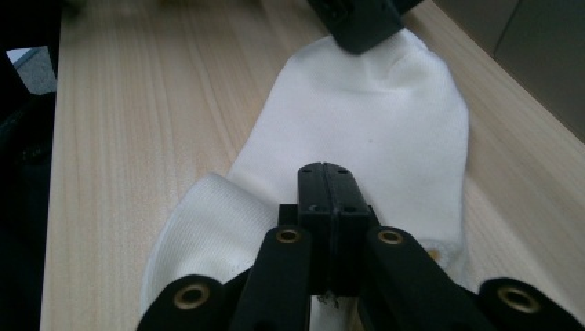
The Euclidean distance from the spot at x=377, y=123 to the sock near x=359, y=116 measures 9 millimeters.
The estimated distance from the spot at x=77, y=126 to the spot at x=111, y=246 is 74 millimeters.
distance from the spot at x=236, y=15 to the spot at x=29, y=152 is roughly 186 millimeters
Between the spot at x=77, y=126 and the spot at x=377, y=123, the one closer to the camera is the spot at x=377, y=123.
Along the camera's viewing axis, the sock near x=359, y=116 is 118 millimeters out.
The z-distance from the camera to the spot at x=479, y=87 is 134 millimeters.
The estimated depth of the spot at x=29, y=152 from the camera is 223 millimeters.
